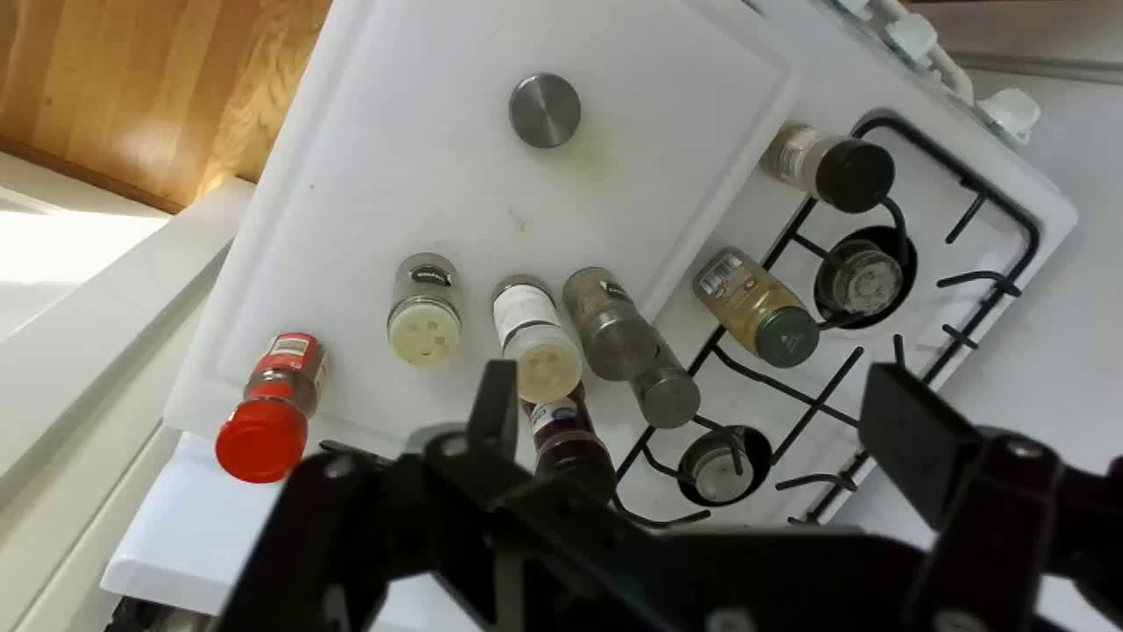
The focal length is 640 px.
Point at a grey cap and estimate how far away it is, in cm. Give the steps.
Pixel: (546, 109)
Opposite edges: (544, 72), (544, 148)
Size in the image = 148 - 72 = 76 px
Actual size ≈ 4.5 cm
Distance from the camera = focal length × actual size / size in the image = 640 × 4.5 / 76 = 37.9 cm
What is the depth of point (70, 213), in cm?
113.1
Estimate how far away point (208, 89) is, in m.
1.241
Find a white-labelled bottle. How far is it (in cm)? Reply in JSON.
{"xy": [531, 325], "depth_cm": 38.5}
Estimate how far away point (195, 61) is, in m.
1.218
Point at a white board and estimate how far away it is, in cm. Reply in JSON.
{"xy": [396, 167], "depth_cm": 41.1}
